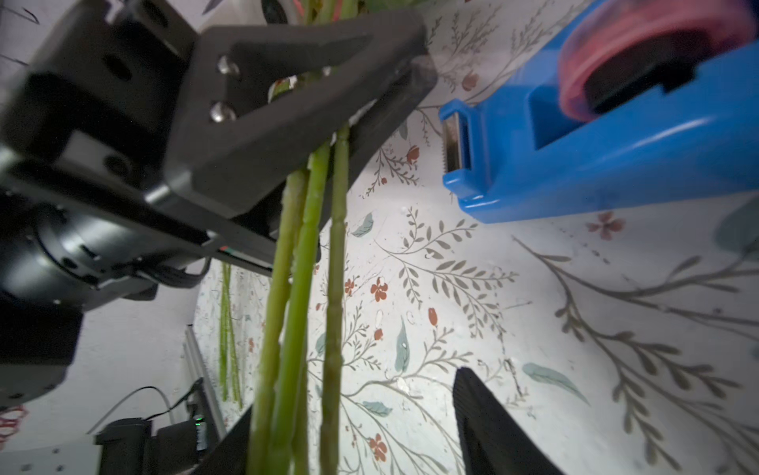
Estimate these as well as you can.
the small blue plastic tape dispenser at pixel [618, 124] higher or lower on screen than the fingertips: higher
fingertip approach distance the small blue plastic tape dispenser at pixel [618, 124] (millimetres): 18
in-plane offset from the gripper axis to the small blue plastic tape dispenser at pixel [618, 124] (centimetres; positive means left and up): [-6.8, 8.0]
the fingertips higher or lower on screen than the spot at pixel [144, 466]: higher
